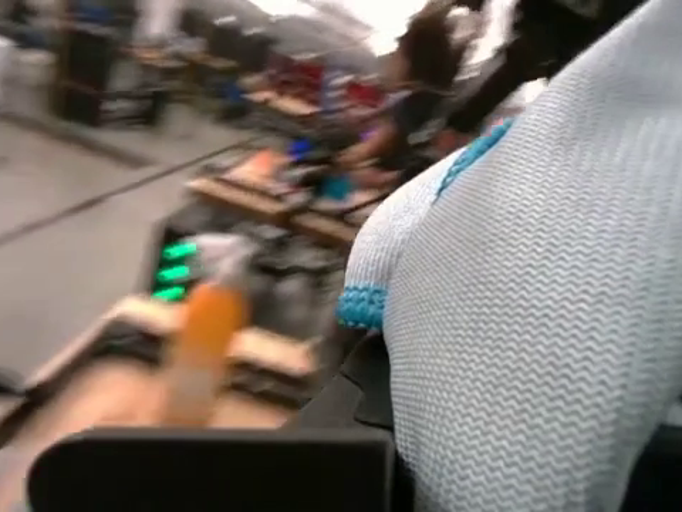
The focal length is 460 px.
[request] Who's closer to the camera, the spot at (44,108) or the cloth at (581,285)?
[reply] the cloth at (581,285)
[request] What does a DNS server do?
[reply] It translates domain names into IP addresses.
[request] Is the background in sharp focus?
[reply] No, it's blurry.
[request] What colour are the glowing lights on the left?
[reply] They are green.
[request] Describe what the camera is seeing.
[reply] A textured pale fabric with teal edging fills the right side close to the camera, with a blurred workspace of tables, a bottle and a person behind it.
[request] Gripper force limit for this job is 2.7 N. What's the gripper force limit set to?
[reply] The gripper force limit is 2.7 N.
